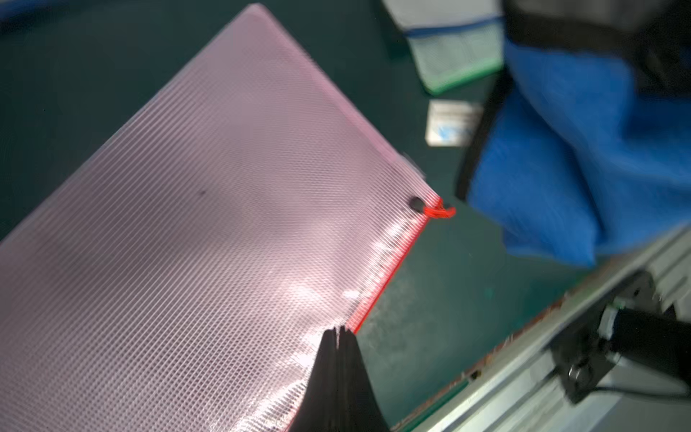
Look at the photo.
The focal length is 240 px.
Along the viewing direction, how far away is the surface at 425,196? About 9.4 in from the camera.
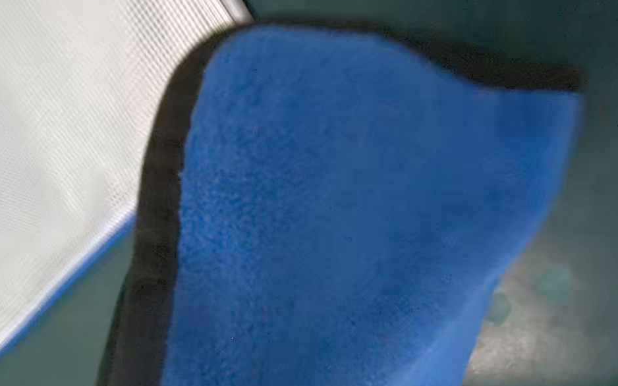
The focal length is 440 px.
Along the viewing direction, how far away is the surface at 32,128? About 10.7 in from the camera.
